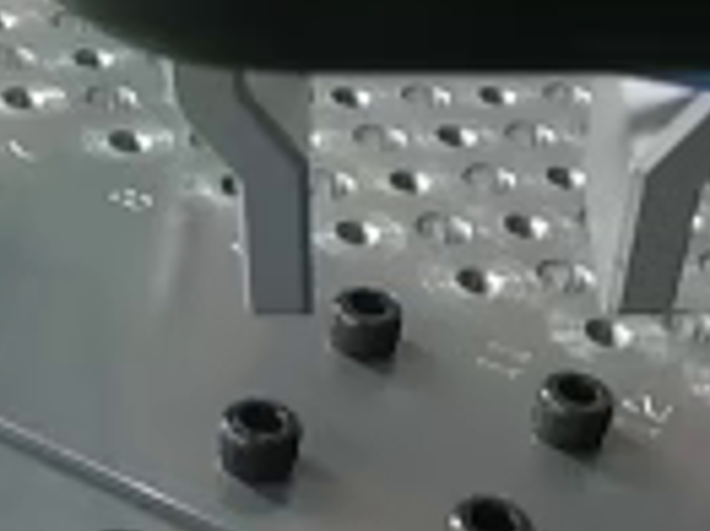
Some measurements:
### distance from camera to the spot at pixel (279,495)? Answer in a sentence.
The depth of the spot at pixel (279,495) is 7.5 in.

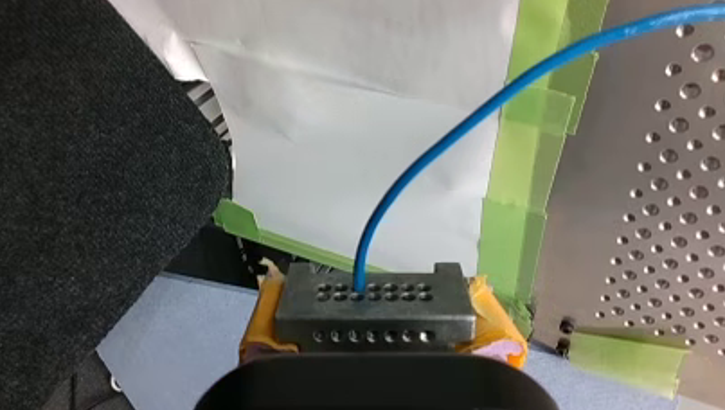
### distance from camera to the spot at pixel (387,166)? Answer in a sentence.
The depth of the spot at pixel (387,166) is 16.1 in.

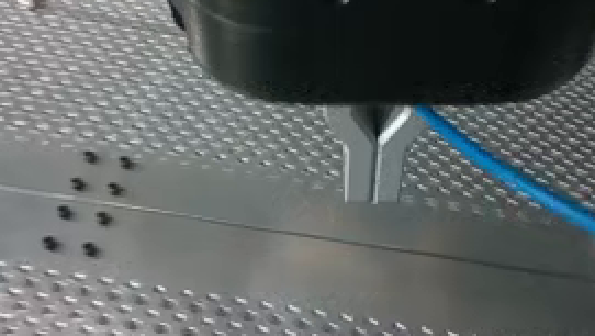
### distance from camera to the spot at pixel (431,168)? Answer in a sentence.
The depth of the spot at pixel (431,168) is 24.0 in.

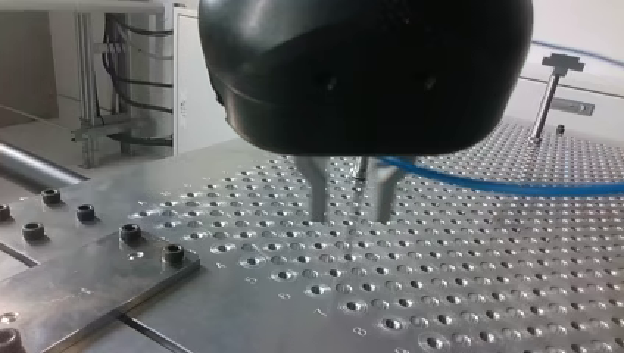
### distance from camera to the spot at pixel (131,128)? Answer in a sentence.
The depth of the spot at pixel (131,128) is 81.4 in.

